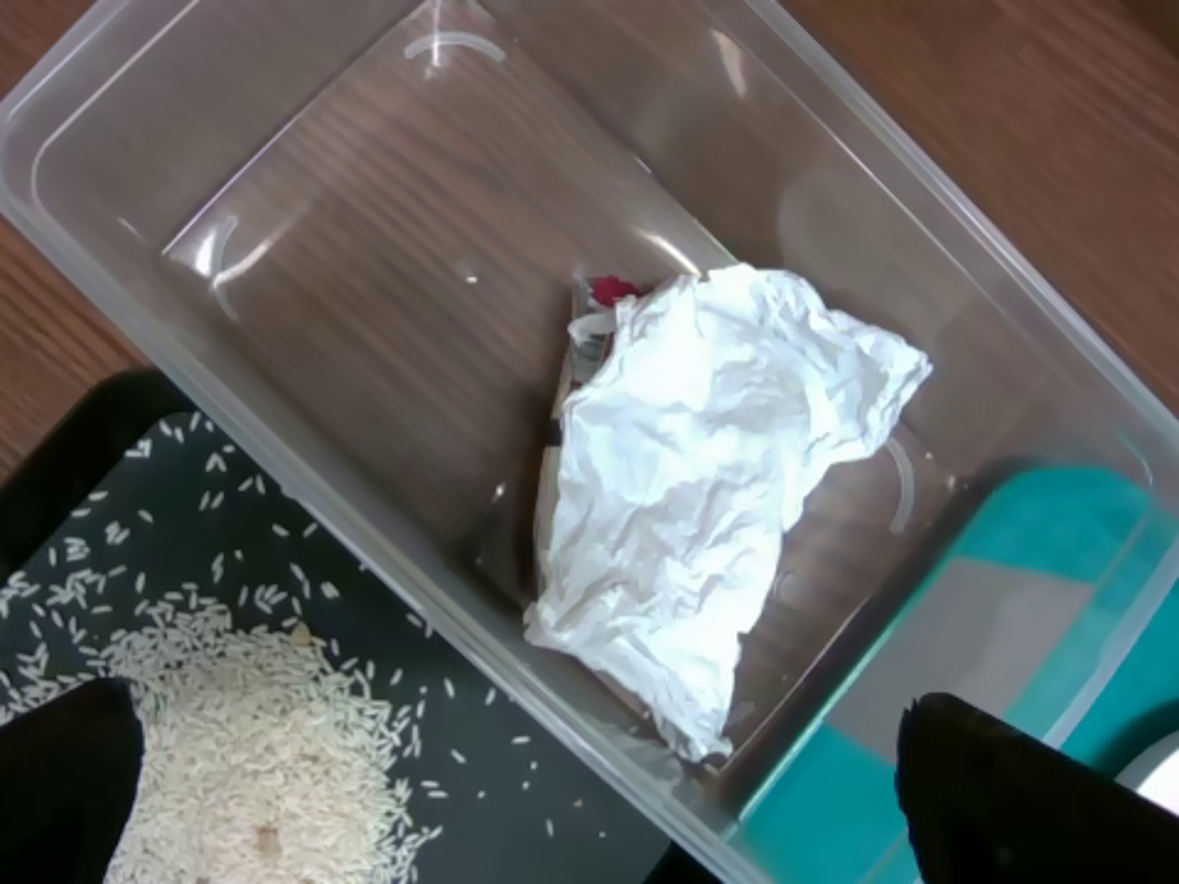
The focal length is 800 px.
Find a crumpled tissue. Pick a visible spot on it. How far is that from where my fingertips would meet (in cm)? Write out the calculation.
Where the fingertips would meet: at (514, 727), depth ≈ 9.5 cm
Crumpled tissue: at (703, 480), depth ≈ 25.9 cm
Ahead = object depth − fingertip depth = 25.9 − 9.5 = 16.4 cm
Right of the fingertips ≈ 6.0 cm
Down from the fingertips ≈ -2.2 cm
Straight-line distance = √(ahead² + right² + down²) = √(16.4² + 6.0² + (-2.2)²) = 17.6 cm
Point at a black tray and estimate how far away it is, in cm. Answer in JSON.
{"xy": [40, 566], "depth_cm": 27.6}
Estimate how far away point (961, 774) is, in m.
0.083
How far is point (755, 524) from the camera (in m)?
0.253
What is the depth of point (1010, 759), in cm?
7.5
